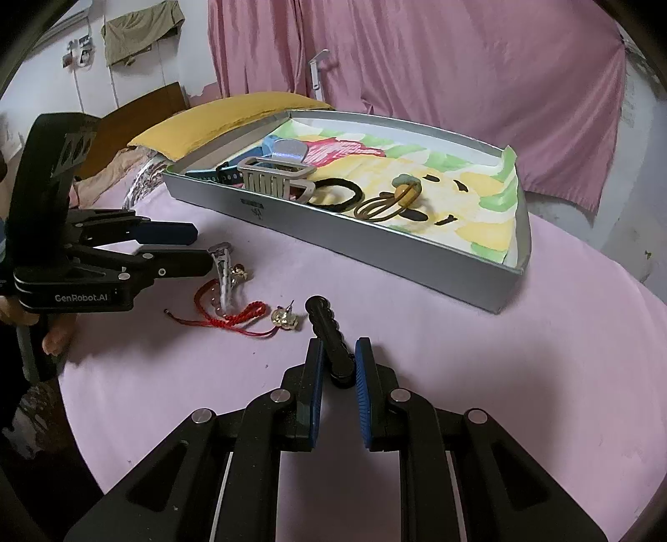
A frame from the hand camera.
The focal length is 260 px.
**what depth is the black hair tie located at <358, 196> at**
~21.0 centimeters.

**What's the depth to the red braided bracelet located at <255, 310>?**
~14.9 centimeters.

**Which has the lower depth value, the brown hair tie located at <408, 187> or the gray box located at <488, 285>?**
The gray box.

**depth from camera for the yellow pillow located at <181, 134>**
~48.9 centimeters.

